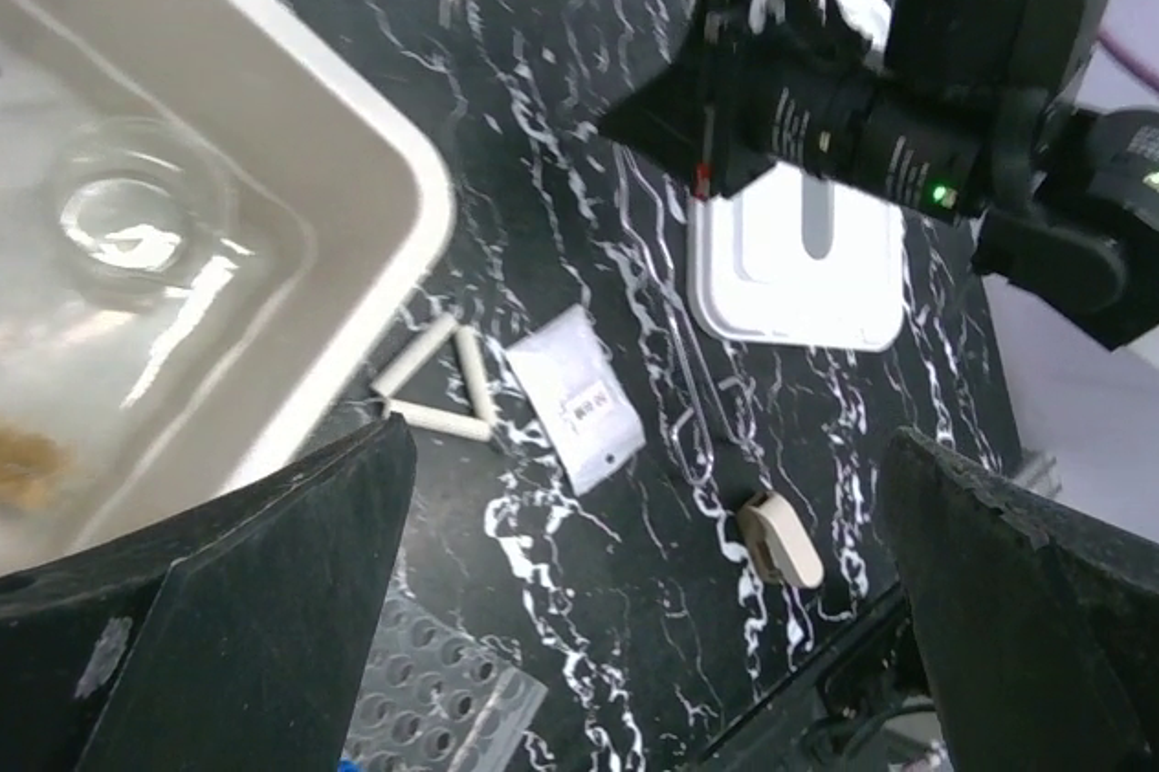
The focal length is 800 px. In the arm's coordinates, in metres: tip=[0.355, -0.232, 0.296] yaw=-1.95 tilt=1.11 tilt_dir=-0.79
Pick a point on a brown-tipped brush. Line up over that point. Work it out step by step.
Brown-tipped brush: at (11, 461)
Spot straight below the gripper: (274, 421)
Offset right in the image: about -0.095 m
Offset up in the image: about -0.014 m
Image right, in the arm's axes = (cos(yaw), sin(yaw)) = (cos(-1.95), sin(-1.95)) = (-0.370, -0.929)
Image up, in the arm's axes = (-sin(yaw), cos(yaw)) = (0.929, -0.370)
Move = offset right * image right + offset up * image up = -0.095 * (-0.370, -0.929) + (-0.014) * (0.929, -0.370) = (0.022, 0.093) m
Target = tip + move = (0.355, -0.232) + (0.022, 0.093) = (0.377, -0.139) m
Distance to move = sqrt(0.022^2 + 0.093^2) = 0.096 m
Already lined up (within 0.02 m)? 0.096 >= 0.02, so no
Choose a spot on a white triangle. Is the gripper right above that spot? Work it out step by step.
White triangle: at (384, 387)
Spot straight below the gripper: (274, 421)
Offset right in the image: about 0.048 m
Offset up in the image: about 0.016 m
Image right, in the arm's axes = (cos(yaw), sin(yaw)) = (cos(-1.95), sin(-1.95)) = (-0.370, -0.929)
Image up, in the arm's axes = (-sin(yaw), cos(yaw)) = (0.929, -0.370)
Move = offset right * image right + offset up * image up = 0.048 * (-0.370, -0.929) + 0.016 * (0.929, -0.370) = (-0.003, -0.051) m
Target = tip + move = (0.355, -0.232) + (-0.003, -0.051) = (0.352, -0.283) m
Distance to move = sqrt((-0.003)^2 + (-0.051)^2) = 0.051 m
Lined up (within 0.02 m)? 0.051 >= 0.02, so no
